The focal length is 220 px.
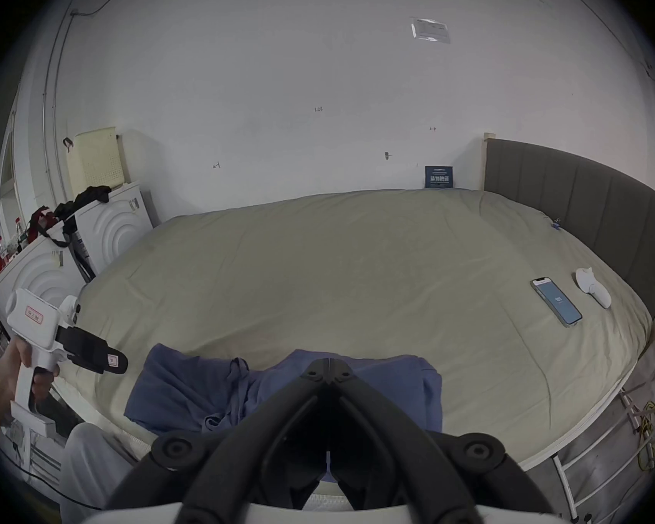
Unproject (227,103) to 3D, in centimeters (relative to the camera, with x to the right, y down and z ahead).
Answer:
(-55.2, -86.9, 91.5)

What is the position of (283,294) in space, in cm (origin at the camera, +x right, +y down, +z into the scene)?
(-8.7, 6.3, 42.3)

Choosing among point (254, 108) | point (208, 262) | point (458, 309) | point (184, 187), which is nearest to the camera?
point (458, 309)

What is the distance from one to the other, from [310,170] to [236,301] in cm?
90.3

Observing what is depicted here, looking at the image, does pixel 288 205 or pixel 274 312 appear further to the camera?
pixel 288 205

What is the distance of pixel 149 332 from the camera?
0.348m

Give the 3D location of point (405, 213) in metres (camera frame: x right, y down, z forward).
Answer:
(0.269, -0.170, 0.717)

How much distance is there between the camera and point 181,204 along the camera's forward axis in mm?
1225

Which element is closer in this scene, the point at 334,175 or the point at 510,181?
the point at 510,181

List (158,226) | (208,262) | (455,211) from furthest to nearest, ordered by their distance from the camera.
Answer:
1. (158,226)
2. (455,211)
3. (208,262)

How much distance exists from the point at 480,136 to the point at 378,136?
0.621 m

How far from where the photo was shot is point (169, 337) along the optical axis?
0.340 meters

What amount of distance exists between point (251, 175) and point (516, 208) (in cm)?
130.8

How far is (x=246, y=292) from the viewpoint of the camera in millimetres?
440

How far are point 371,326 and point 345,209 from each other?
570 millimetres

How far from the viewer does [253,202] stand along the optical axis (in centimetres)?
121.0

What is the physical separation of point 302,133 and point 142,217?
1.144 m

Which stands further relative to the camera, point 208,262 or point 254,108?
point 254,108

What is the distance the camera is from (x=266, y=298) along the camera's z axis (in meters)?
0.415

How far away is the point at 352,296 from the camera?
1.290ft

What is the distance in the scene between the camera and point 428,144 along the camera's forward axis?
3.246 feet

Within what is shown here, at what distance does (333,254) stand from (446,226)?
360 millimetres

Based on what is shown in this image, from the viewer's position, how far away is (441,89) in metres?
0.815
